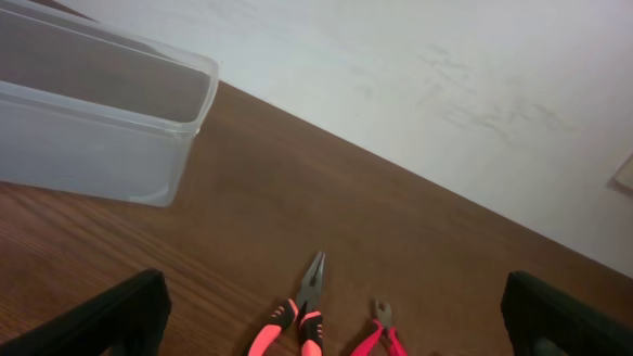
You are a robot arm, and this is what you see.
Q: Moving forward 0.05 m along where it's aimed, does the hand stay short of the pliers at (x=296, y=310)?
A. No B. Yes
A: B
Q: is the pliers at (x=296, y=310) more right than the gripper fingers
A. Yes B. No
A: B
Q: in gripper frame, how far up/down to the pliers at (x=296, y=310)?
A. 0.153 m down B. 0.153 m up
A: A
